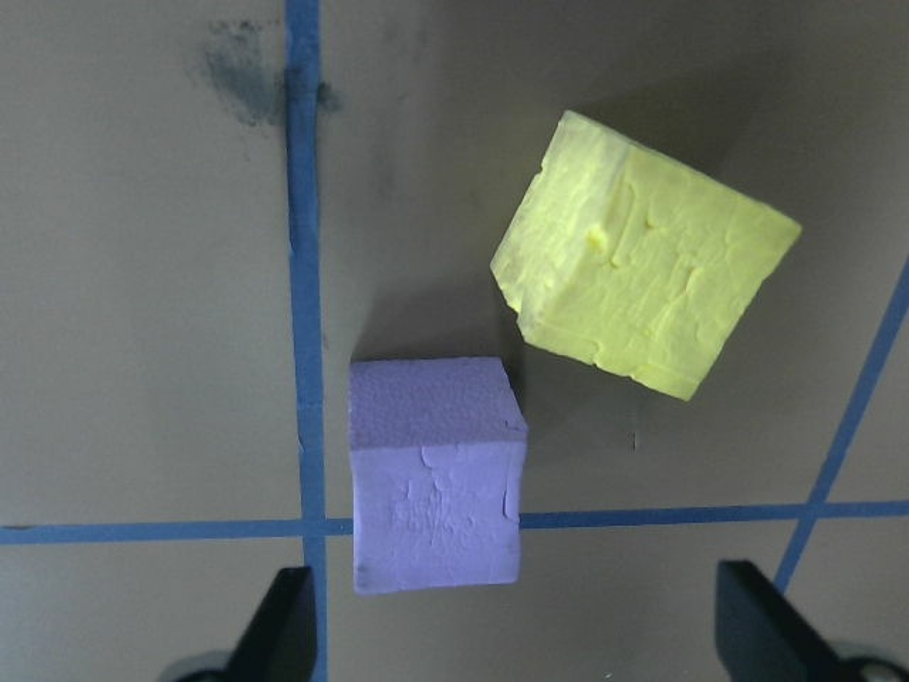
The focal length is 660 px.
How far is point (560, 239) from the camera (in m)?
0.192
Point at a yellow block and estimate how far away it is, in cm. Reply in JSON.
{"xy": [632, 262], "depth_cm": 18.1}
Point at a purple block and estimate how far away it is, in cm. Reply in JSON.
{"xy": [436, 425], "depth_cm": 21.3}
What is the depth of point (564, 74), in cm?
21.3
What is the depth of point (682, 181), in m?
0.172
